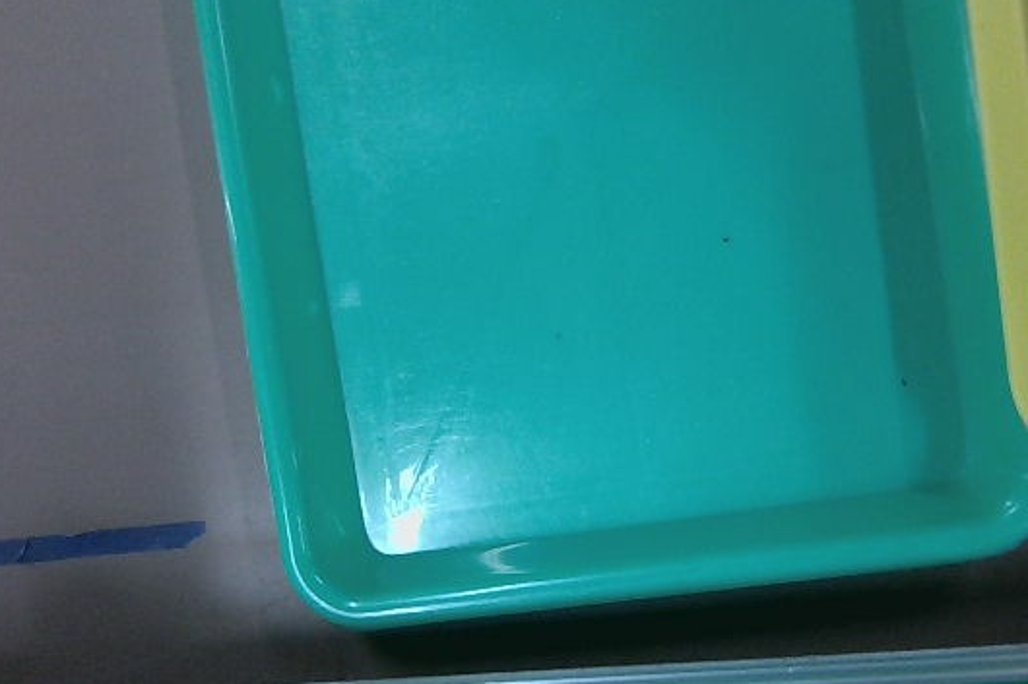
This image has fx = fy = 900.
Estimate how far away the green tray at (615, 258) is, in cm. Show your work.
True span: about 23.9 cm
Edges: (244, 306), (985, 218)
Span in pixels = sqrt((985 - 244)^2 + (306 - 218)^2) = 746 px
Distance = focal length * true span / span in pixels = 900 * 23.9 / 746 = 28.8 cm
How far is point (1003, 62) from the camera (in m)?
0.255
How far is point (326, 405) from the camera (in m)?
0.321
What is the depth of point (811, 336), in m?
0.296
